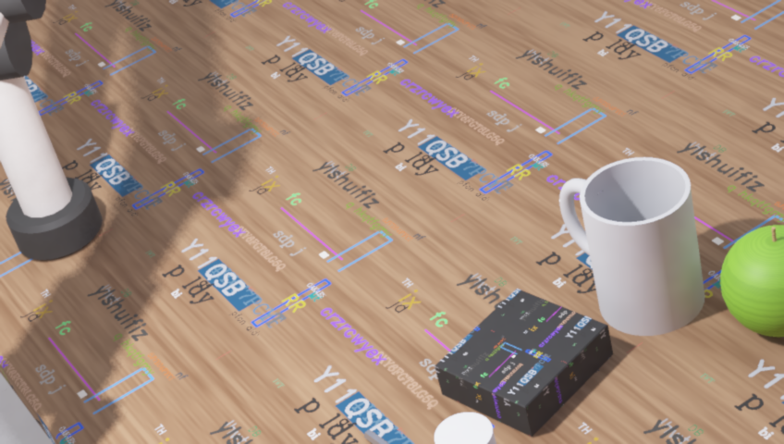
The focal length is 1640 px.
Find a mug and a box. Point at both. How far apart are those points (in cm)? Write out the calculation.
Mug: at (640, 254), depth ≈ 104.4 cm
Box: at (524, 361), depth ≈ 105.1 cm
Difference across the image ≈ 10.0 cm
Depth difference = 105.1 − 104.4 = 0.7 cm
Total distance = √(difference across the image² + depth difference²) = √(10.0² + 0.7²) = 10.0 cm
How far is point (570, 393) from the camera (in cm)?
105.3
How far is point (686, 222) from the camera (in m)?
1.046
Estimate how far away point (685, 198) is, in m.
1.039
